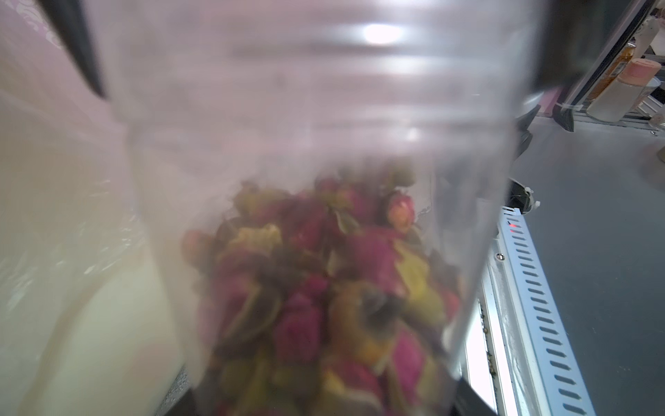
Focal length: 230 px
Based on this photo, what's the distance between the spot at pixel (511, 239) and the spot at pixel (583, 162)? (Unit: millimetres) 299 mm
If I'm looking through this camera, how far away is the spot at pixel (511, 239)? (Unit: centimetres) It's roughly 34.8 cm from the lens.
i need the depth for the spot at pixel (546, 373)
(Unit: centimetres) Depth: 24.2 cm.
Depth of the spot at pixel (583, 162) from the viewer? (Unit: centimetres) Approximately 47.0 cm.
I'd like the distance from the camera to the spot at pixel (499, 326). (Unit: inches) The depth is 10.8 in.
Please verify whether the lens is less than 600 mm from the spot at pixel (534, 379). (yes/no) yes
